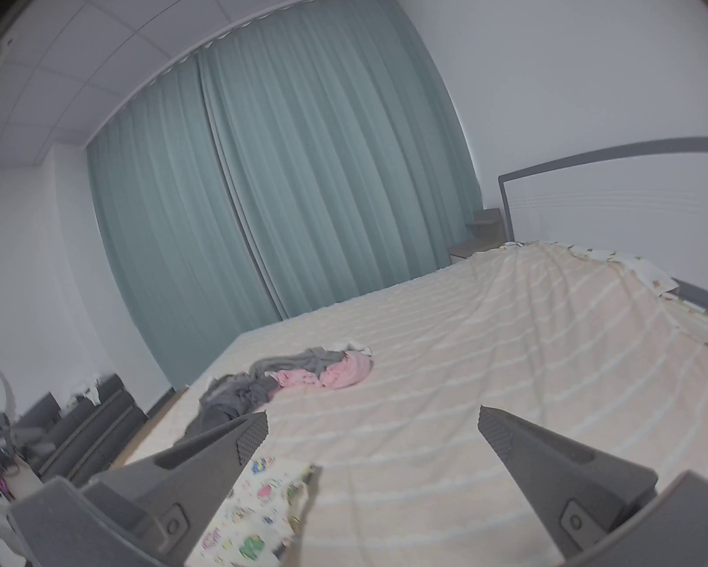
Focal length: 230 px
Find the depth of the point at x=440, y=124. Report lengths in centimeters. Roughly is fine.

143

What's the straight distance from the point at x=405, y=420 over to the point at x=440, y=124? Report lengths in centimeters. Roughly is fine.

186

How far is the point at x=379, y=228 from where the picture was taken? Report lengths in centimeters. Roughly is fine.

157

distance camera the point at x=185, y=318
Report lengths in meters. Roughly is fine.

1.73

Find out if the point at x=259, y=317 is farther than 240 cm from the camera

no

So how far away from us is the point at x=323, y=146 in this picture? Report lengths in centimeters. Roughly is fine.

145

